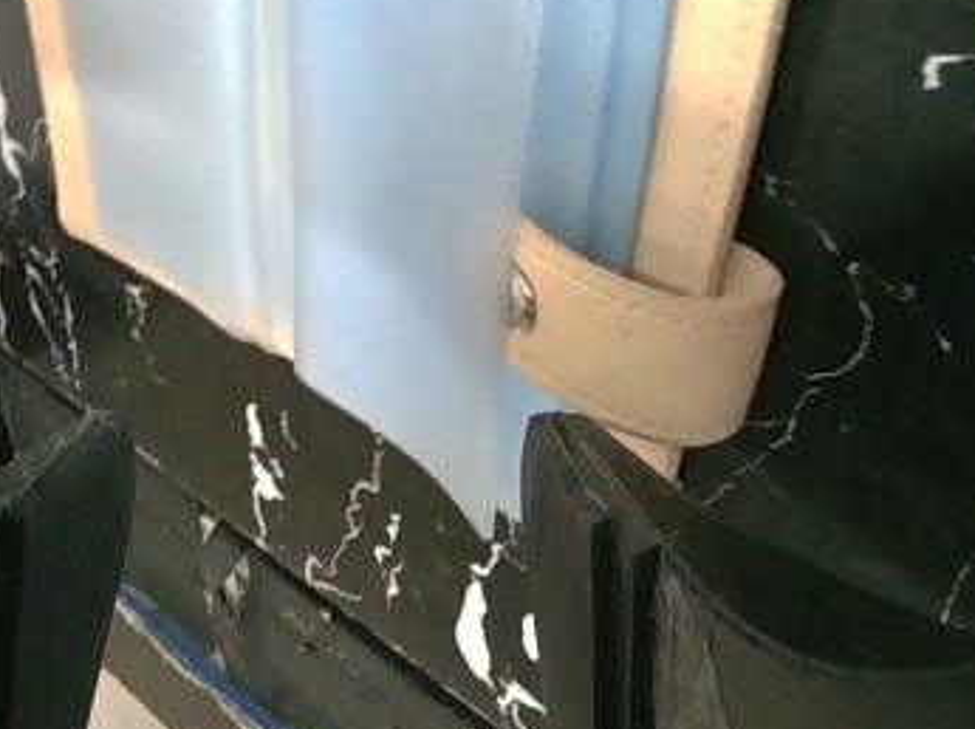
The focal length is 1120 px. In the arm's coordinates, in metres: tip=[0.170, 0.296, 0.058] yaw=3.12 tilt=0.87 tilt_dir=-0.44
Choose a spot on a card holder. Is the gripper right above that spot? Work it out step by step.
Card holder: at (380, 83)
Spot straight below the gripper: (475, 348)
Error right in the picture ≈ -0.024 m
Error up in the picture ≈ 0.034 m
Picture right, in the arm's axes = (cos(yaw), sin(yaw)) = (cos(3.12), sin(3.12)) = (-1.000, 0.022)
Picture up, in the arm's axes = (-sin(yaw), cos(yaw)) = (-0.022, -1.000)
Move = error right × picture right + error up × picture up = -0.024 × (-1.000, 0.022) + 0.034 × (-0.022, -1.000) = (0.023, -0.035) m
New position = tip + move = (0.170, 0.296) + (0.023, -0.035) = (0.193, 0.261) m
Length of the move = √(0.023² + (-0.035)²) = 0.042 m
Lined up (within 0.02 m)? 0.042 ≥ 0.02, so no
